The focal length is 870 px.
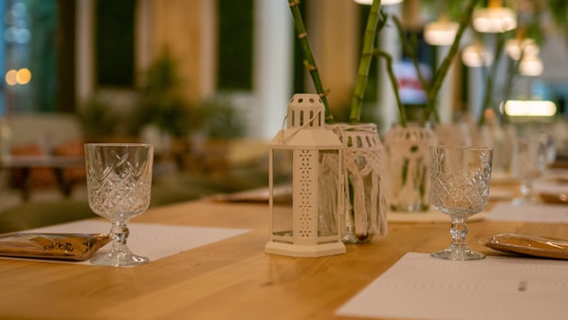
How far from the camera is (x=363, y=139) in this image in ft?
4.88

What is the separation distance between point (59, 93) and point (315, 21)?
17.8ft

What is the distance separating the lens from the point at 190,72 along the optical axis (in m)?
9.47

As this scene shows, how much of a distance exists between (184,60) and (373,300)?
28.5 feet

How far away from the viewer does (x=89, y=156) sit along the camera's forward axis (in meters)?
1.25

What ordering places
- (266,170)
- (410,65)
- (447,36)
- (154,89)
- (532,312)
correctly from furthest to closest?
1. (410,65)
2. (447,36)
3. (154,89)
4. (266,170)
5. (532,312)

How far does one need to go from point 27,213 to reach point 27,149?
677cm

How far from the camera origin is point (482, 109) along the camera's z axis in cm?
340

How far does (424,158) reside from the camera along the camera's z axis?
1.94 metres

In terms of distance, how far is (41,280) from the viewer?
111 cm

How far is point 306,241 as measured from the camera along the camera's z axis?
135 centimetres

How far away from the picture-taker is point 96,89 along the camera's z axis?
32.0 feet

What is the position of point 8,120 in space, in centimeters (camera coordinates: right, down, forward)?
(-278, -40, 889)

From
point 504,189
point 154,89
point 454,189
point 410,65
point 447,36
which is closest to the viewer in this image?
point 454,189

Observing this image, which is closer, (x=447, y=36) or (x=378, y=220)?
(x=378, y=220)

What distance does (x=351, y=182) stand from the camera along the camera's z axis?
152 cm

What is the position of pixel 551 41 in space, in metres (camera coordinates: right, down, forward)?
(7.44, -3.30, 24.22)

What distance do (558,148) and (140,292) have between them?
19.0ft

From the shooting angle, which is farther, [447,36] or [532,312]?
[447,36]

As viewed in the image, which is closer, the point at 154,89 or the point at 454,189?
the point at 454,189

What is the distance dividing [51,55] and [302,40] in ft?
28.7

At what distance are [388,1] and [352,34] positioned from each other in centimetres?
416

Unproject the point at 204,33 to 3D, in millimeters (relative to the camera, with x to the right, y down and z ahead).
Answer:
(-871, -1380, 9635)
